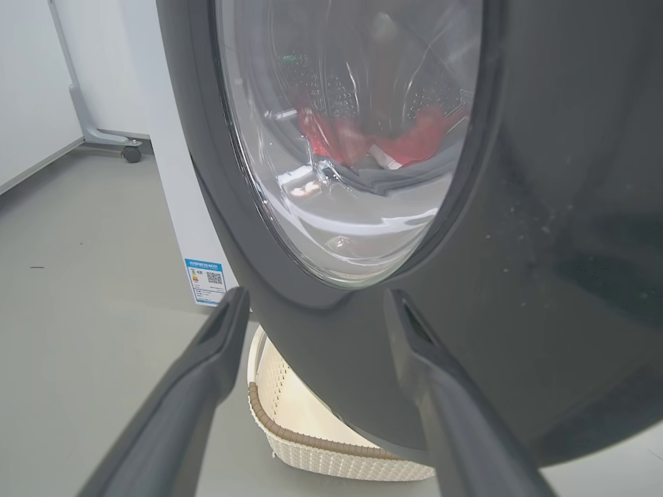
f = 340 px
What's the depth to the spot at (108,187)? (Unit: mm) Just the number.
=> 1028
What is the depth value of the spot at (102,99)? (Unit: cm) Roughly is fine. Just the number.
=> 108
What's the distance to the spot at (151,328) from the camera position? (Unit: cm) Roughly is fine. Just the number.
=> 62
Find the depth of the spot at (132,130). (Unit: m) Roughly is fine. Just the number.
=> 1.14
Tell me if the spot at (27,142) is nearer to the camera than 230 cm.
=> Yes
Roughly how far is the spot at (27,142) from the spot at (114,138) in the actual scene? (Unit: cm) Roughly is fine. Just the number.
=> 27
